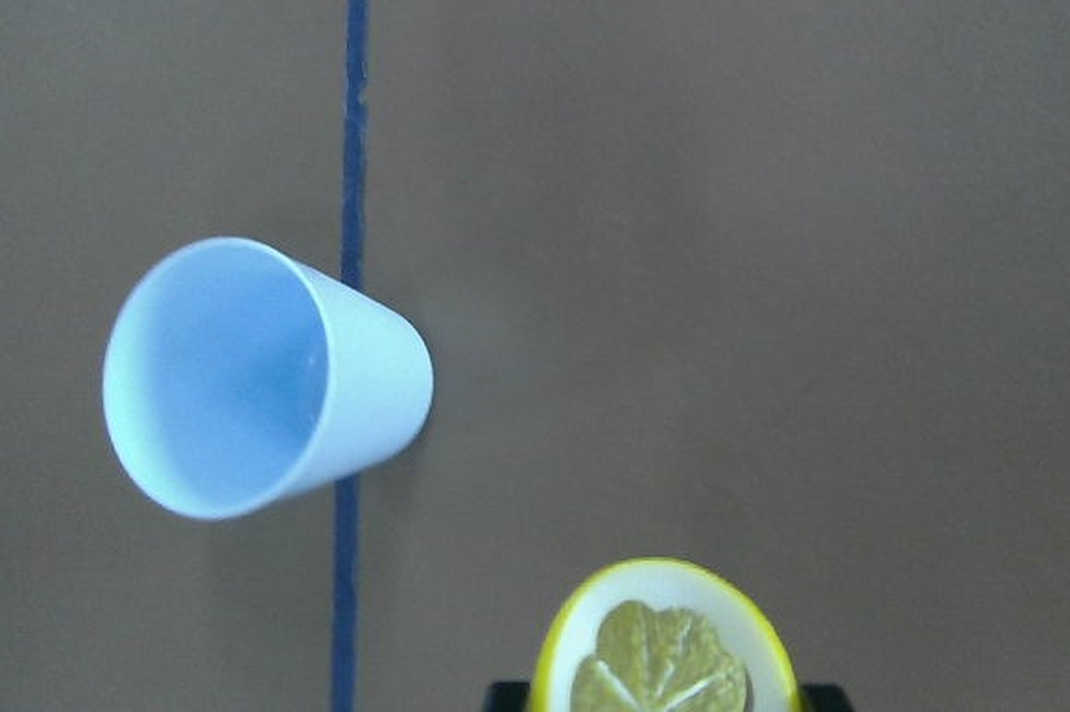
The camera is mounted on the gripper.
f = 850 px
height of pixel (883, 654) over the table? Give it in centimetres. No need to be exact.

0cm

